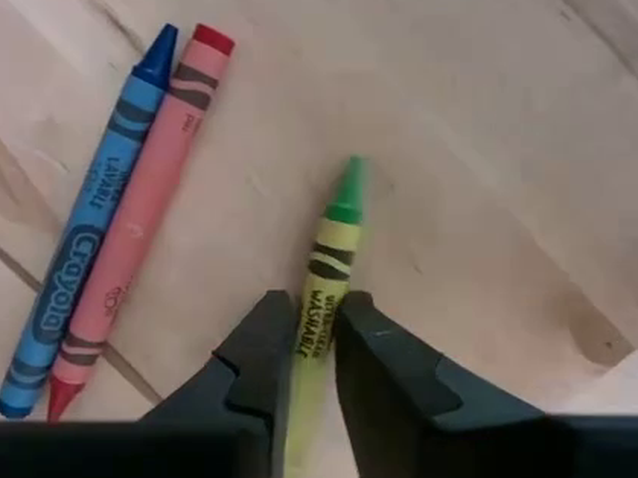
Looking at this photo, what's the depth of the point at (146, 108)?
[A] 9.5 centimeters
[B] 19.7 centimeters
A
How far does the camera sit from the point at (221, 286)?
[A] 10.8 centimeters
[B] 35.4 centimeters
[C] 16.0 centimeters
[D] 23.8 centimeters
A
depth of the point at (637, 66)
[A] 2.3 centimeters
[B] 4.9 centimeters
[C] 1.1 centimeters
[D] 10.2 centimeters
D
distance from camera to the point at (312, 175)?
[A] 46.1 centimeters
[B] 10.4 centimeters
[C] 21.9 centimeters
B
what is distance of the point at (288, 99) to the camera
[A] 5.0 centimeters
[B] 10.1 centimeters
B
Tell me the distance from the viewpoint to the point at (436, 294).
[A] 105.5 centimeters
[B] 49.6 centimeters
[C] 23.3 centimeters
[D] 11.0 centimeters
D
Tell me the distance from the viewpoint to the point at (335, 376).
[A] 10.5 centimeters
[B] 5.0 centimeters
A
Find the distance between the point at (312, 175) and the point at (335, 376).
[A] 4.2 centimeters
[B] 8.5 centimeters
A
